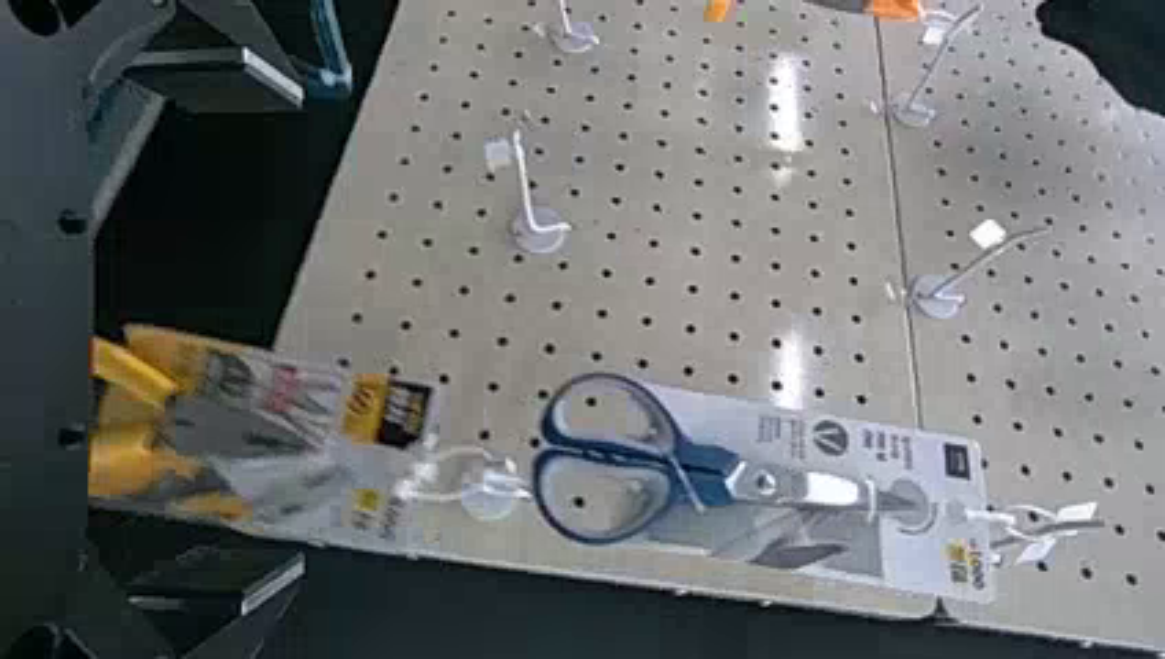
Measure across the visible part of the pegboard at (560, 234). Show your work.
True size: about 40.0 cm
Opposite edges: (317, 234), (894, 234)
Apparent size = 894 - 317 = 577 px
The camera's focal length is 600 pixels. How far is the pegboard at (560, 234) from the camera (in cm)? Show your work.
Depth = focal length * true size / apparent size = 600 * 40.0 / 577 = 41.6 cm
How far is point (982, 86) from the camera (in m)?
0.518
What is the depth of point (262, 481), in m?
0.241
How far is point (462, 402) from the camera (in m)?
0.344
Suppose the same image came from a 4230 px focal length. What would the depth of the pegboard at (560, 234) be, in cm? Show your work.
Depth = focal length * true size / apparent size = 4230 * 40.0 / 577 = 293.2 cm
